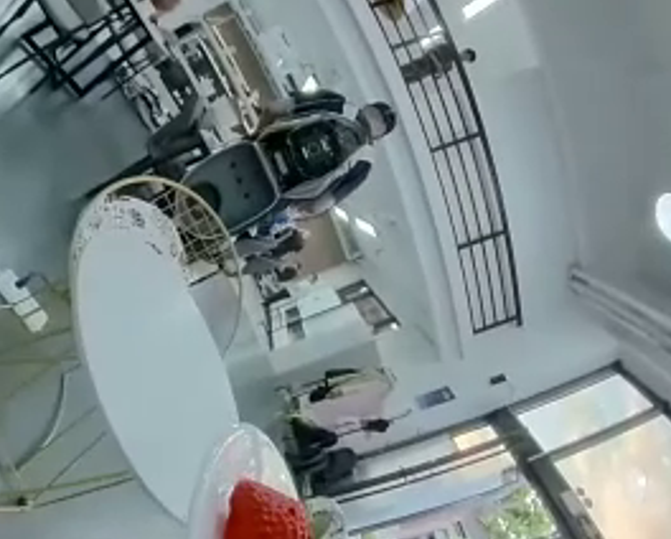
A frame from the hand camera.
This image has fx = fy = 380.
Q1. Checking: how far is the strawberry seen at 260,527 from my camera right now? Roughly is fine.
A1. 11 centimeters

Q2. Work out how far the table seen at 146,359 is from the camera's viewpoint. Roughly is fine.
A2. 45 centimeters

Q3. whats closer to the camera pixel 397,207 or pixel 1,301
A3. Pixel 1,301

